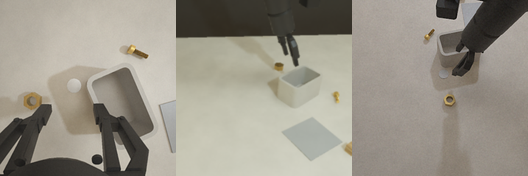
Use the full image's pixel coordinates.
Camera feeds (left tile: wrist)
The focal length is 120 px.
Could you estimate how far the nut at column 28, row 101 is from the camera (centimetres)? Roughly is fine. Around 20 centimetres.
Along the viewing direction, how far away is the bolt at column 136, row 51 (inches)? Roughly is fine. Around 8 inches.
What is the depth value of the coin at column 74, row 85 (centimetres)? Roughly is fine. Around 21 centimetres.
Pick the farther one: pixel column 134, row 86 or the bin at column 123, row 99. The bin at column 123, row 99.
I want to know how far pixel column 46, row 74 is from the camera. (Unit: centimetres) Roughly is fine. Around 21 centimetres.
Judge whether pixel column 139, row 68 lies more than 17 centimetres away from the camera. Yep.
